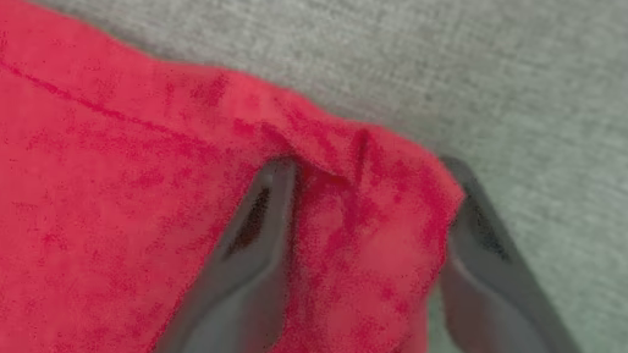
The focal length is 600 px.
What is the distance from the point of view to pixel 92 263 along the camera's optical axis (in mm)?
101

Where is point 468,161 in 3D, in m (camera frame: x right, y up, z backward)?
(0.025, 0.003, -0.094)

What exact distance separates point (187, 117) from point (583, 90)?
0.064 metres

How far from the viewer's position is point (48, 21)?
94mm

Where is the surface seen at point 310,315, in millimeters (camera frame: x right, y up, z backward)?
(0, -22, -99)

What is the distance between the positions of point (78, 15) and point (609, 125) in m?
0.086

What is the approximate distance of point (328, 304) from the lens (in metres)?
0.098

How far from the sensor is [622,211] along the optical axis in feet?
0.313

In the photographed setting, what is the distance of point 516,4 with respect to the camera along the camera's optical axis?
91mm

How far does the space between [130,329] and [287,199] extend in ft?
0.117

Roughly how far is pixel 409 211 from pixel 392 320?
1.7cm

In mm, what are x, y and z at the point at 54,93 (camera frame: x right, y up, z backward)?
(-41, 14, -97)

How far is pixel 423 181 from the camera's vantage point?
0.091 meters

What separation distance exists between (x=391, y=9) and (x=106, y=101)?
0.047m

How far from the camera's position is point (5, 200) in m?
0.100

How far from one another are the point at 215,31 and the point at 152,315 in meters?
0.048

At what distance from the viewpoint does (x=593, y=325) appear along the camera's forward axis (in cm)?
9.8

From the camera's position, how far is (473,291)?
7.9 cm
